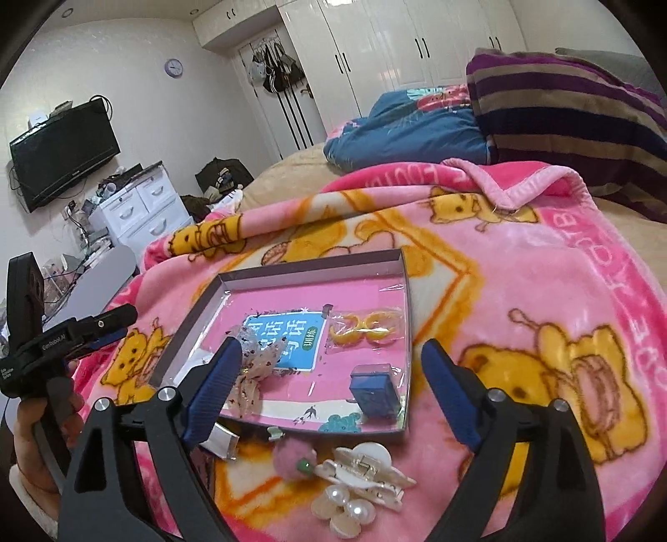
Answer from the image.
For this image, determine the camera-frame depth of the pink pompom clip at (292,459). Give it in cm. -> 16
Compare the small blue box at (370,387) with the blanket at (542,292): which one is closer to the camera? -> small blue box
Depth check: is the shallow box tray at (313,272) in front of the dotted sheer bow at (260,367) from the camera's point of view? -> no
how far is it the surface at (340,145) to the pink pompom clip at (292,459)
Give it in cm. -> 80
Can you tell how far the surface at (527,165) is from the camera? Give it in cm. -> 36
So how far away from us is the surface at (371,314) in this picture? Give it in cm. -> 28
